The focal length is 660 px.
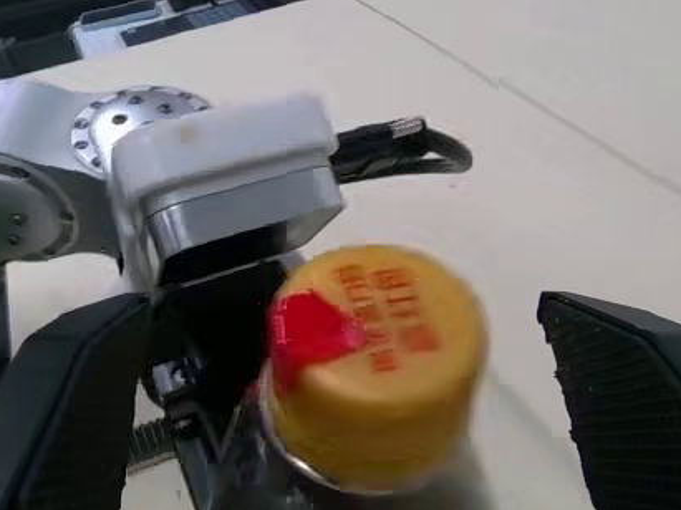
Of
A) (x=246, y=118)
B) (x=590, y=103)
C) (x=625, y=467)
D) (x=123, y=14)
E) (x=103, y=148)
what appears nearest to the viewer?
(x=625, y=467)

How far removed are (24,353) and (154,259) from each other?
0.203 ft

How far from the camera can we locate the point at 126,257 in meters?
0.15

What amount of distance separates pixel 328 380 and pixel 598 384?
36mm

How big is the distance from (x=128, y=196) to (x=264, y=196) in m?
0.03

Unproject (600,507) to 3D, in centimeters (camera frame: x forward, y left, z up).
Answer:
(9.0, -3.4, -3.4)

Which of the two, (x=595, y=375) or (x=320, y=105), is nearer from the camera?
(x=595, y=375)

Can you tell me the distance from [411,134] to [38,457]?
4.97 inches

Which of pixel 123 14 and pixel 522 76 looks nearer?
pixel 522 76

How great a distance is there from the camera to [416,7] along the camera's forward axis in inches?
24.89

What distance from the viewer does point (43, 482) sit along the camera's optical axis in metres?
0.06

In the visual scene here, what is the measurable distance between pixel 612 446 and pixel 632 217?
12.10 inches

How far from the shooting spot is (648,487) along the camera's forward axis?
8.0cm

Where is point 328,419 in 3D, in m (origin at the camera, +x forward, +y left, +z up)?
(0.086, 0.002, -0.022)

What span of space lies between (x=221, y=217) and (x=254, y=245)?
0.02 metres

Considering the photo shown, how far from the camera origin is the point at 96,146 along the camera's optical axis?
0.21 m

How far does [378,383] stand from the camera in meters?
0.09

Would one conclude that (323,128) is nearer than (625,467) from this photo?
No

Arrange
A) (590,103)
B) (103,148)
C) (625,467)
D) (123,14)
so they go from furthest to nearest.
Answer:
(123,14) → (590,103) → (103,148) → (625,467)

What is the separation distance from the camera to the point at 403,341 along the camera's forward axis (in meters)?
0.09

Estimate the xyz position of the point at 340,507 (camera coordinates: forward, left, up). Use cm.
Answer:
(10.0, 0.0, -3.9)

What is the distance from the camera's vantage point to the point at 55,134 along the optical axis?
0.693 ft

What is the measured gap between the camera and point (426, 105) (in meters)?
0.48
